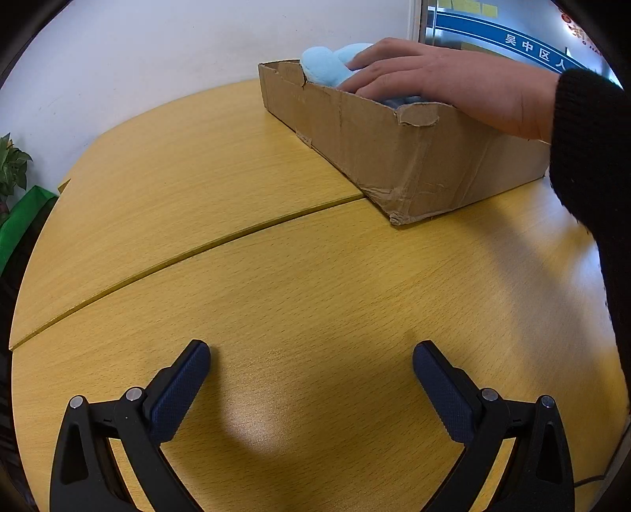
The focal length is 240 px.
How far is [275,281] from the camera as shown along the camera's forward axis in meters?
0.134

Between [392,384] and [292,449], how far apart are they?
55mm

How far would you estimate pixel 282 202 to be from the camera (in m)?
0.174

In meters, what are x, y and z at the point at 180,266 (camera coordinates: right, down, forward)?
(-0.084, -0.003, 0.139)

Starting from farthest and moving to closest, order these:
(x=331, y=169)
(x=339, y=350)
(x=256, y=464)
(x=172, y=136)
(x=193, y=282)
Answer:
(x=172, y=136) → (x=331, y=169) → (x=193, y=282) → (x=339, y=350) → (x=256, y=464)

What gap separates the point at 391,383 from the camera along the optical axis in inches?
3.98

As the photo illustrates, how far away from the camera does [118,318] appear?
0.379 feet

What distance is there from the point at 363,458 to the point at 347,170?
0.193 meters

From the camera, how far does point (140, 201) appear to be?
18.4cm

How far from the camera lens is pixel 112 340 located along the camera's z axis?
10.7 centimetres

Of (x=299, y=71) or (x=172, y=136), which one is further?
(x=172, y=136)

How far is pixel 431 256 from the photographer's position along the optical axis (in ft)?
0.478

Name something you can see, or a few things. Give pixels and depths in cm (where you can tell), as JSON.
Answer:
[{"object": "shallow cardboard box", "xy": [414, 158], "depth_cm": 12.0}, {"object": "green potted plant", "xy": [12, 169]}, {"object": "black knitted sleeve", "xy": [592, 158]}, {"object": "light blue plush", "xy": [327, 66]}]

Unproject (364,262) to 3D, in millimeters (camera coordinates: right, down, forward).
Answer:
(32, -5, 142)

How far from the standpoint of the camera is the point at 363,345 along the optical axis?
0.370 ft

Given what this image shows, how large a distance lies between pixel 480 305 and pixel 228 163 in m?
0.245

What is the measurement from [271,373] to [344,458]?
2.06 inches
